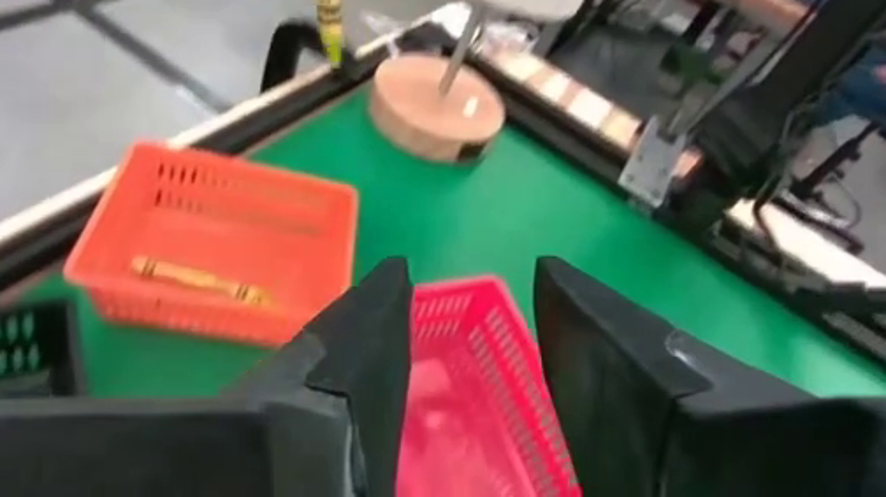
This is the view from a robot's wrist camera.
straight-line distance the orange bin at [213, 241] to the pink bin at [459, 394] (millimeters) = 205
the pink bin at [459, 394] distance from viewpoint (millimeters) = 398
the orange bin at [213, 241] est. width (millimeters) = 157
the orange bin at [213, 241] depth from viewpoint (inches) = 16
